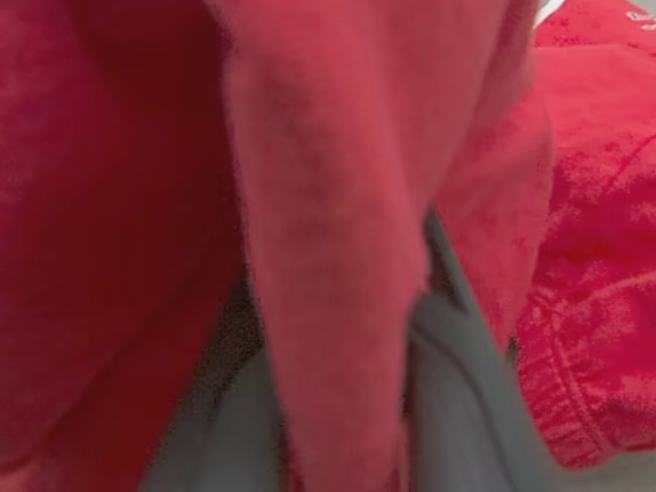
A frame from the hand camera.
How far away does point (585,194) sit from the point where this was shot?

about 20.9cm

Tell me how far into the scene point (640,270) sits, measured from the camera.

about 20.0cm

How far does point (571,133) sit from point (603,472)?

about 9.7cm

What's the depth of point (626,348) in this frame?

about 19.4cm

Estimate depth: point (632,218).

about 20.4cm

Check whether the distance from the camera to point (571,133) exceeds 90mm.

yes

